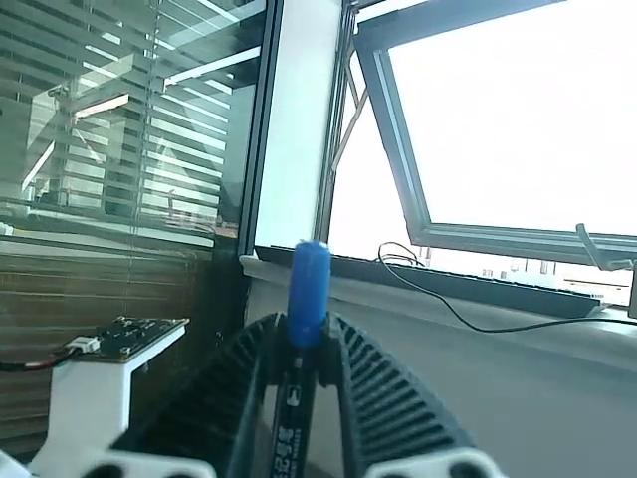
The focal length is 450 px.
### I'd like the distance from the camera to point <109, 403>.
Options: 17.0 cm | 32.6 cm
17.0 cm

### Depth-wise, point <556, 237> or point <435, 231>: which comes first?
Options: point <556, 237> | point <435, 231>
point <556, 237>

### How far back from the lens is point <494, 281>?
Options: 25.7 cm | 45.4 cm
45.4 cm

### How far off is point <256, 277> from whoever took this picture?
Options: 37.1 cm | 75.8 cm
75.8 cm

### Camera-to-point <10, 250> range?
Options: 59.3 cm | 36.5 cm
59.3 cm

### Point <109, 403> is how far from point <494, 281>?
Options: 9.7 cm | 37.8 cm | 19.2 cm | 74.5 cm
37.8 cm

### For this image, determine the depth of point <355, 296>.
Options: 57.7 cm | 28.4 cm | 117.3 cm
57.7 cm

